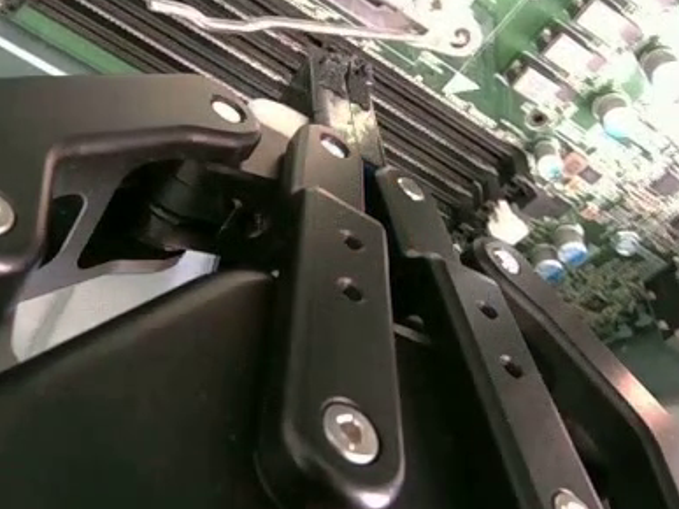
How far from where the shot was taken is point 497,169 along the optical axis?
20.0cm

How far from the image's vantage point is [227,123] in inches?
4.46

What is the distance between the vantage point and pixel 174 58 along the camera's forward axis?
0.184 meters

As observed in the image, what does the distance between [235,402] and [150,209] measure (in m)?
0.051

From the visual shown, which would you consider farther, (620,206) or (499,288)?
(620,206)

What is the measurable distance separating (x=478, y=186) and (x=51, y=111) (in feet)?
0.446

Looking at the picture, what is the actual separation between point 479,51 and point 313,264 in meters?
0.112

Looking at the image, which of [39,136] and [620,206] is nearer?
[39,136]

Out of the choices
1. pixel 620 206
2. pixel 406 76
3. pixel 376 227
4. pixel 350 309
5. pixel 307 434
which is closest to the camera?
pixel 307 434

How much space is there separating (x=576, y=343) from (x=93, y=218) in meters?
0.081

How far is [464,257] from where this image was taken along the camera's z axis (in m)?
0.134

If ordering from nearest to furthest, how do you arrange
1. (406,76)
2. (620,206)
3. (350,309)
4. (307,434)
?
1. (307,434)
2. (350,309)
3. (406,76)
4. (620,206)

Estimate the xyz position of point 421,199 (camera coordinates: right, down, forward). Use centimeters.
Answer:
(1.6, -1.1, 13.8)

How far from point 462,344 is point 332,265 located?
0.021m

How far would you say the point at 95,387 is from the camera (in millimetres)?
67

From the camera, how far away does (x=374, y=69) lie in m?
0.180

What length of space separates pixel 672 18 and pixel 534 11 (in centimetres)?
3.3

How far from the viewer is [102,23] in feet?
0.582

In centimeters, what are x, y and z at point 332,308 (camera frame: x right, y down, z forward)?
(-0.1, 0.7, 8.6)

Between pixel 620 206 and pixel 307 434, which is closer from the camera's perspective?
pixel 307 434

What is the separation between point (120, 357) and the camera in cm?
7.1

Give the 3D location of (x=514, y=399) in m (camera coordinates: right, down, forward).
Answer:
(0.022, 0.019, 0.091)

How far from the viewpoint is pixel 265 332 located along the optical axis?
0.281 feet
